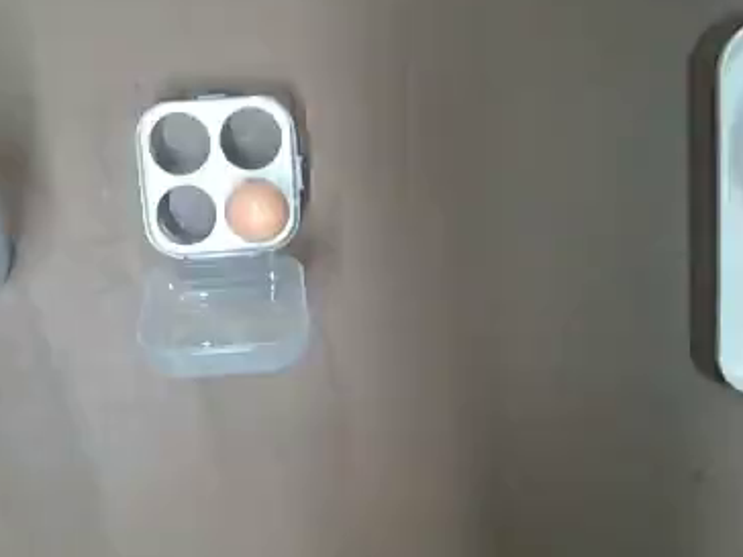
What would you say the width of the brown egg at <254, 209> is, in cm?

4 cm

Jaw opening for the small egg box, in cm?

11 cm

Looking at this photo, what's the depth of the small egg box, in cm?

53 cm

